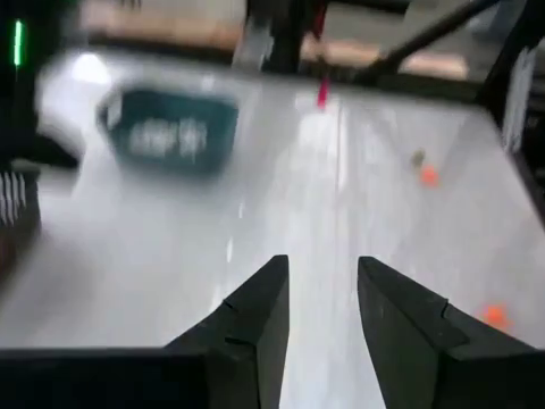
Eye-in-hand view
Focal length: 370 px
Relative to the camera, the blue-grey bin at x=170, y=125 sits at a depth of 19.3 in.
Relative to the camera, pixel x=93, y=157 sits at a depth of 17.9 in.
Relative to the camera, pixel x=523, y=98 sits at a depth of 20.8 in.
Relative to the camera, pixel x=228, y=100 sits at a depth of 18.0 in.
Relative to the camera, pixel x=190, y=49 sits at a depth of 24.8 in.
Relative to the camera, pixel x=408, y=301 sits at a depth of 2.9 in.
